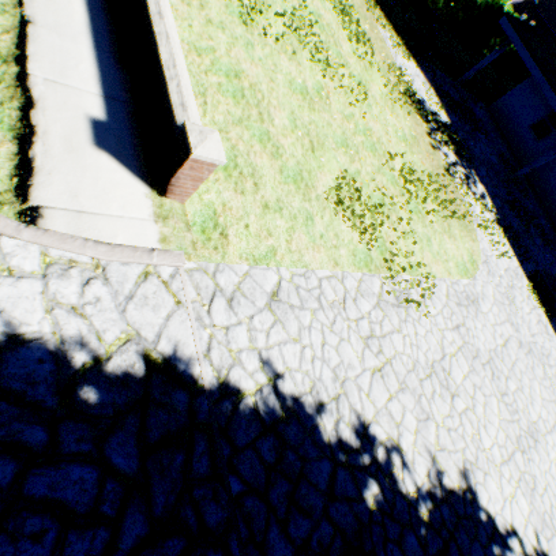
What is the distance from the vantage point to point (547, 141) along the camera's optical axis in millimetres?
20077

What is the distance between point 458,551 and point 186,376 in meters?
4.65

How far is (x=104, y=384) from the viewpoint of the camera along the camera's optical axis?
12.8ft

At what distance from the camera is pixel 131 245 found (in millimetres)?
4674

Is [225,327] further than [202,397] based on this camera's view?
Yes

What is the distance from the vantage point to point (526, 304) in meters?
12.4

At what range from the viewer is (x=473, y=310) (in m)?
9.89

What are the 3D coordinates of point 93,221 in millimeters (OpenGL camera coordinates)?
(-1910, 585, -4499)

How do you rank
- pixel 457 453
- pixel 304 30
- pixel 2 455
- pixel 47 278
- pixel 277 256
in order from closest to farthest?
pixel 2 455, pixel 47 278, pixel 277 256, pixel 457 453, pixel 304 30

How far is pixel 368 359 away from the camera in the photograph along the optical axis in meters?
6.63

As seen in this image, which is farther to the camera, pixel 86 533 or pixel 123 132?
pixel 123 132

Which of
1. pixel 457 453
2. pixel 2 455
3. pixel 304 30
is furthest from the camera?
pixel 304 30

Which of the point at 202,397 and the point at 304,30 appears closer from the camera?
the point at 202,397

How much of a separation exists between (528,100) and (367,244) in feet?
59.4

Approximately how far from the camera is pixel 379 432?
6070 millimetres

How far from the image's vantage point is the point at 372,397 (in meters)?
6.30

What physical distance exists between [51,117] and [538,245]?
658 inches

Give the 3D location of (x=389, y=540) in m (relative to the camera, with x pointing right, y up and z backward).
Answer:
(1.34, -3.18, -5.34)

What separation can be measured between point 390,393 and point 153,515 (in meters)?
3.99

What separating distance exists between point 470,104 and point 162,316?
1967 centimetres

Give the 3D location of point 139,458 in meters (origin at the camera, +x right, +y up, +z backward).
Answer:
(-1.22, -1.59, -3.86)

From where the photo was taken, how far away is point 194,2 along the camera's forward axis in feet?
26.0

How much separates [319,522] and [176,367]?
2.33 meters
